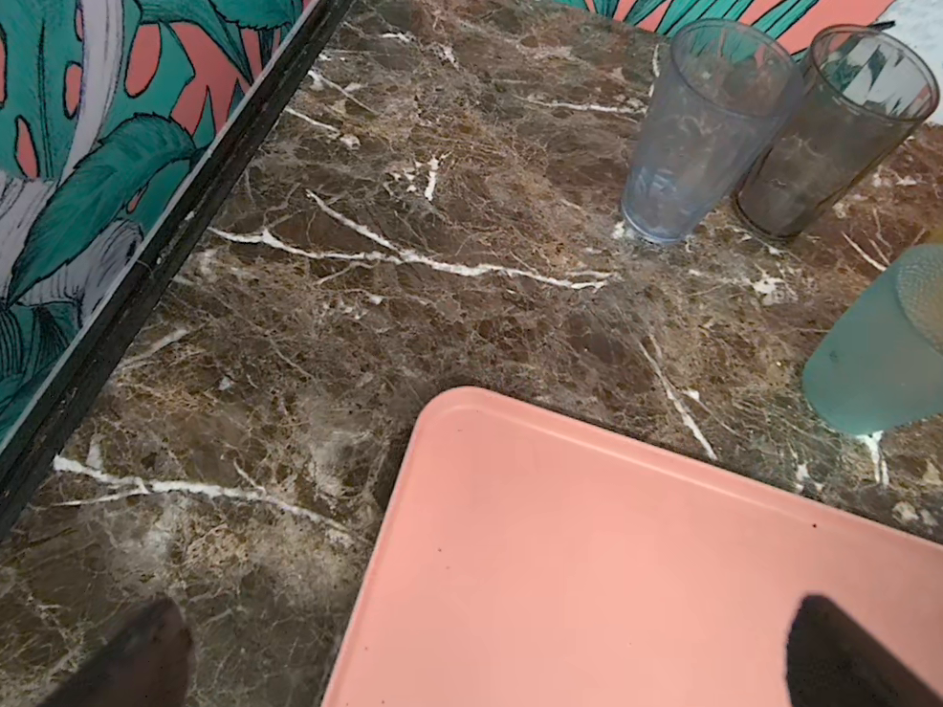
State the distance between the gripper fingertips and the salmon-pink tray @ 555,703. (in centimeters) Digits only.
29
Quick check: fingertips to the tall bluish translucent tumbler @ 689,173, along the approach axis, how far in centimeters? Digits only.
34
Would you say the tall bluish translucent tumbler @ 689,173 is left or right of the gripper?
right
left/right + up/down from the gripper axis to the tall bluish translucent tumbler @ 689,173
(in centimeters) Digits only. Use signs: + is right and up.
[14, -5]
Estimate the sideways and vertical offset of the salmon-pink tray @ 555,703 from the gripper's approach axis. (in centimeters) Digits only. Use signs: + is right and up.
[4, -25]
